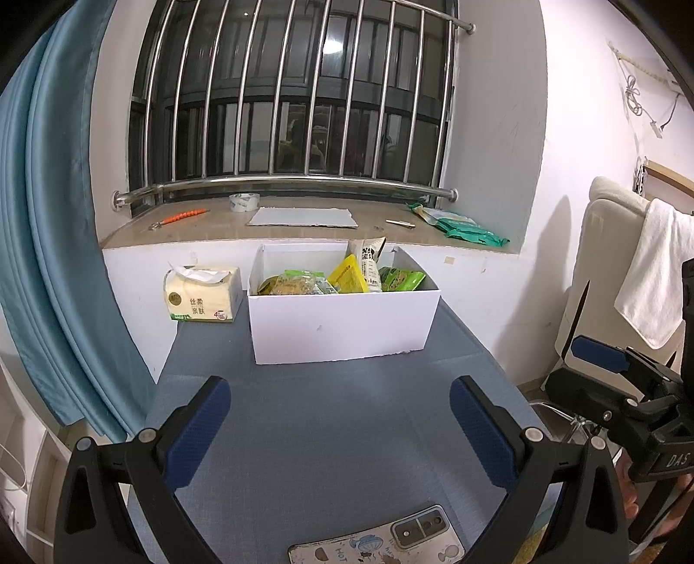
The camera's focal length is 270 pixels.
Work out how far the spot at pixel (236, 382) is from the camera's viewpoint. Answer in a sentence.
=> The spot at pixel (236, 382) sits about 34.1 cm away.
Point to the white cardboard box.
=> (343, 330)
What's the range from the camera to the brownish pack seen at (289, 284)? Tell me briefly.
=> Around 42.1 cm.
